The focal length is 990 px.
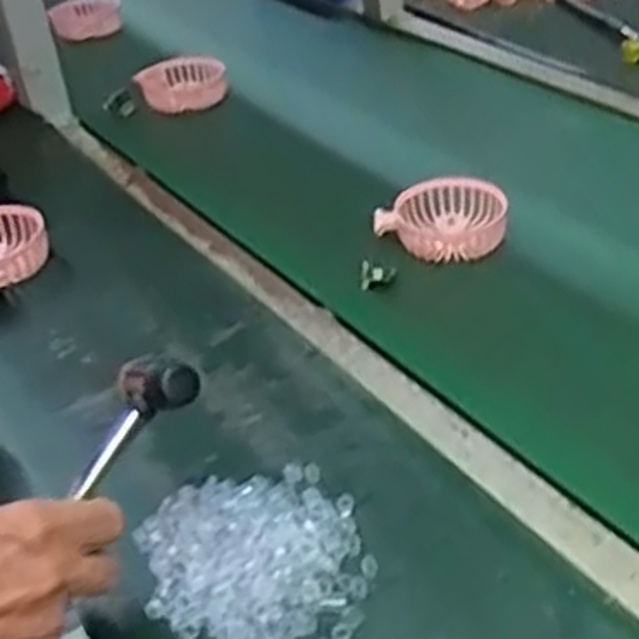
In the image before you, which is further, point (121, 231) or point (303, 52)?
point (303, 52)

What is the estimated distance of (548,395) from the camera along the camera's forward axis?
640 millimetres

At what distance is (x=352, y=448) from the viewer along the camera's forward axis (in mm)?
610

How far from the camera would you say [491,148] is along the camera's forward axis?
1074 mm

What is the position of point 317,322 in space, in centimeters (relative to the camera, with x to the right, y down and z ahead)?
(0.0, 0.2, 73.2)

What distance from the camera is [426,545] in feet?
1.766

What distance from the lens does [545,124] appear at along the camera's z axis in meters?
1.053

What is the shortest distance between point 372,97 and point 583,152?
367 mm

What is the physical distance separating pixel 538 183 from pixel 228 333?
17.28 inches

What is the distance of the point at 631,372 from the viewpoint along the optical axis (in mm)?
641

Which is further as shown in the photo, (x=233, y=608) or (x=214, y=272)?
(x=214, y=272)

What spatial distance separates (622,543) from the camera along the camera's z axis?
527 mm

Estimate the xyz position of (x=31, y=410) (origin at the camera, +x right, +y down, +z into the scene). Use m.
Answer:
(-0.188, 0.058, 0.697)

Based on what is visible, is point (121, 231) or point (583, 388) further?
point (121, 231)

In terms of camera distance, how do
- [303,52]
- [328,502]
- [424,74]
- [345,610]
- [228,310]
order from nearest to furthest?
1. [345,610]
2. [328,502]
3. [228,310]
4. [424,74]
5. [303,52]

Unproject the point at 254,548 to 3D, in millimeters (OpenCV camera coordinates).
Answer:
(-33, 119, 542)

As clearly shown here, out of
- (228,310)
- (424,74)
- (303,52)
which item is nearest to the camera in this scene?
(228,310)

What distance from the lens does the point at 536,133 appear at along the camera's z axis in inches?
41.48

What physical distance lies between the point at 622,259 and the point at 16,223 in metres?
0.540

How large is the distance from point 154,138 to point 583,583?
78.6 cm

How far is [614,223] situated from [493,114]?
227mm

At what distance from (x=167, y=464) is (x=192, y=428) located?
0.035 metres

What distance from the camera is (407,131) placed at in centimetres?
122.4
